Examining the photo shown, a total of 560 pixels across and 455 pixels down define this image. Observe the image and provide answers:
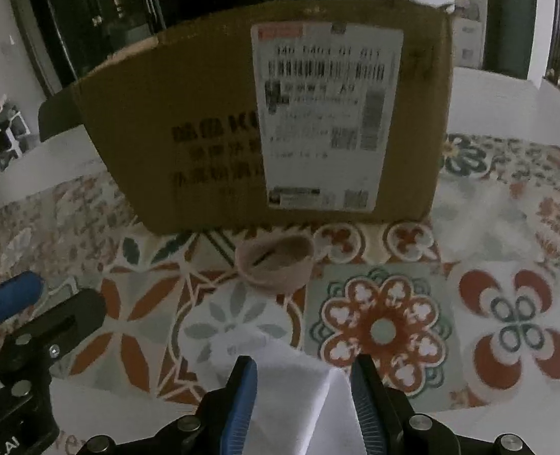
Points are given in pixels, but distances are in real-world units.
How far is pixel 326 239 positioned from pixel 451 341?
0.111 m

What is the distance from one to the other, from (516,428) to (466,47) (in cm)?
365.8

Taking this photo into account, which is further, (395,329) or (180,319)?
(180,319)

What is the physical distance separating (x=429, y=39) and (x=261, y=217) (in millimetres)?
165

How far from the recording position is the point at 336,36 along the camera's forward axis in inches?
5.27

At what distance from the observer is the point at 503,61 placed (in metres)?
2.242

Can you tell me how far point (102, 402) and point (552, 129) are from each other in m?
0.599

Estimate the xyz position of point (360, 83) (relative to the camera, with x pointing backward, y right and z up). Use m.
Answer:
(-0.151, 0.040, 0.078)

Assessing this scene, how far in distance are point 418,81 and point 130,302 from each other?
0.241 metres

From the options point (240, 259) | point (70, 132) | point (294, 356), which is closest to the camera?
point (294, 356)

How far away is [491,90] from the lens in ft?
1.341

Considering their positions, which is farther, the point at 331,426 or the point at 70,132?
the point at 70,132

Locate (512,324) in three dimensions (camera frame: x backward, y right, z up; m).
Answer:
(-0.148, 0.144, -0.055)

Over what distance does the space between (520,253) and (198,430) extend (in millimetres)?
236

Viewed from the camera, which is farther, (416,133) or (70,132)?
(70,132)

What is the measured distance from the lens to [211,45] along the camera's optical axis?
0.467 feet

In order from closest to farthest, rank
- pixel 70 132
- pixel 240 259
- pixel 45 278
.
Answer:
1. pixel 240 259
2. pixel 45 278
3. pixel 70 132

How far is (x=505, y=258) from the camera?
0.604 ft

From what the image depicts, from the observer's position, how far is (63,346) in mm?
91

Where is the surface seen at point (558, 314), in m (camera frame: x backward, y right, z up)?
(-0.143, 0.187, -0.049)

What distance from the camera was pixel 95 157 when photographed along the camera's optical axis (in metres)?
0.457

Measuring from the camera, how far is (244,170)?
7.99 inches

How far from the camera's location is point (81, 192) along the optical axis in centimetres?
37.7
